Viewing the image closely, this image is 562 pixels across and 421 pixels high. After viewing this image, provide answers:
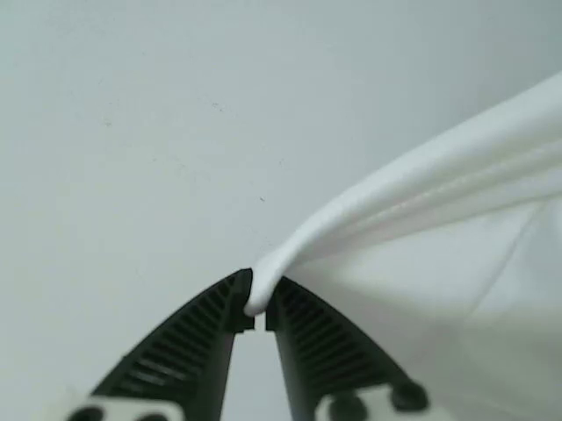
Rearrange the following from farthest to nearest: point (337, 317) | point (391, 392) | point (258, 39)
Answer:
1. point (258, 39)
2. point (337, 317)
3. point (391, 392)

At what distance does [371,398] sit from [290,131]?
0.215 m

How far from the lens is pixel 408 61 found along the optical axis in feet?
0.887

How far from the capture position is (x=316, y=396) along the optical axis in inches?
3.21

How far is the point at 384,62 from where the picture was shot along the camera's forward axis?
0.881 ft

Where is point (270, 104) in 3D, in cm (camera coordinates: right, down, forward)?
(-0.6, -7.2, 26.5)

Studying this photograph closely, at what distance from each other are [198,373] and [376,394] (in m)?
0.038

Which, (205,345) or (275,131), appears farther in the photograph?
(275,131)

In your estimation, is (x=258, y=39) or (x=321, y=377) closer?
(x=321, y=377)

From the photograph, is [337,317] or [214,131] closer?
[337,317]

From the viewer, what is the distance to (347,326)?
0.099 meters

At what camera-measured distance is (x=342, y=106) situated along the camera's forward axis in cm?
27.1

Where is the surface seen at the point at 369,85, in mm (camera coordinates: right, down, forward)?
(60, -86, 271)

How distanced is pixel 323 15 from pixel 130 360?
0.782ft

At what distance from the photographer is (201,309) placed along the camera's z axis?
0.351 ft

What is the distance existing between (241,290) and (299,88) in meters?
0.183

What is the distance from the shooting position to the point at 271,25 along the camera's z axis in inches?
10.02

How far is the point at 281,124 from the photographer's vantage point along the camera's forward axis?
26.8 cm

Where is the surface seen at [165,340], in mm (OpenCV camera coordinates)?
(-27, 30, 94)

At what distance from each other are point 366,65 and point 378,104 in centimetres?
2.7

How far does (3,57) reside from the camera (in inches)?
9.41

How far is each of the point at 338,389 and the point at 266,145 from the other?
0.206 meters

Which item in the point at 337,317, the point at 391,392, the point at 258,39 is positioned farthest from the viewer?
the point at 258,39
